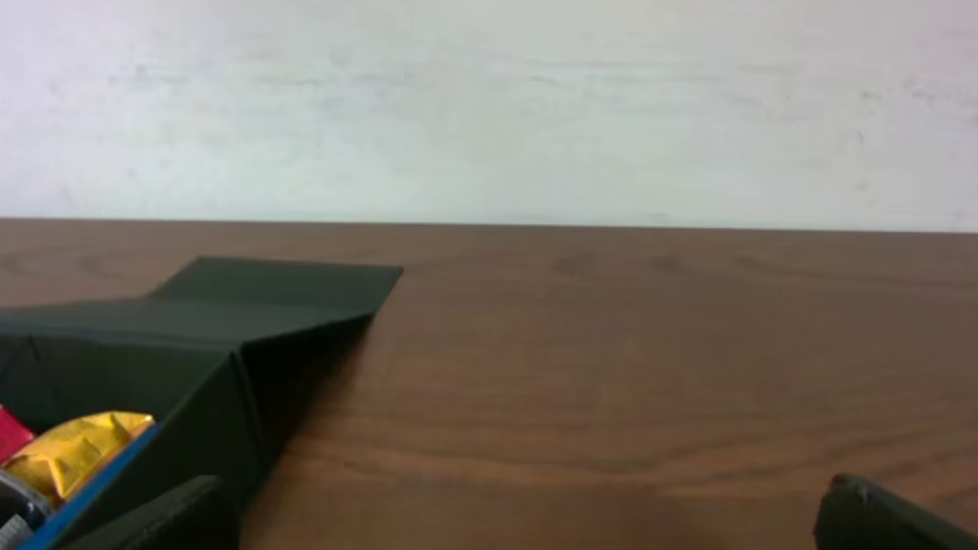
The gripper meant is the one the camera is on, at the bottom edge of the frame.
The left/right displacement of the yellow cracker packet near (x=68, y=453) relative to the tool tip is 208 millimetres to the left.
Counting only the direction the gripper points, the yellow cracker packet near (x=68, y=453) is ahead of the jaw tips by 149 millimetres.
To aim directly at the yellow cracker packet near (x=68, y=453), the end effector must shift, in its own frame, down.
